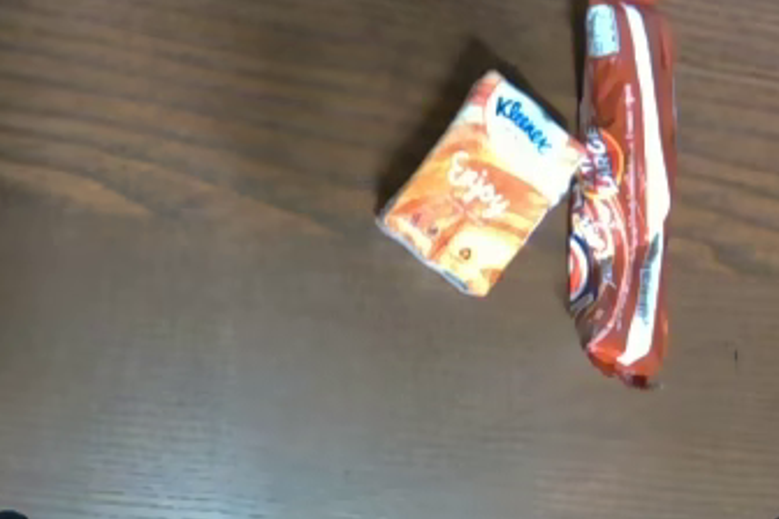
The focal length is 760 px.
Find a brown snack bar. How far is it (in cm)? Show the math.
Pixel: (624, 179)
Endpoints: (578, 175), (673, 179)
Size in pixels = √((673 - 578)² + (179 - 175)²) = 95 px
Actual size ≈ 3.8 cm
Distance from the camera = focal length × actual size / size in pixels = 760 × 3.8 / 95 = 30.4 cm
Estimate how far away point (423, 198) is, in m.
0.284
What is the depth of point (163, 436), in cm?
30.1
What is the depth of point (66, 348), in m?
0.297
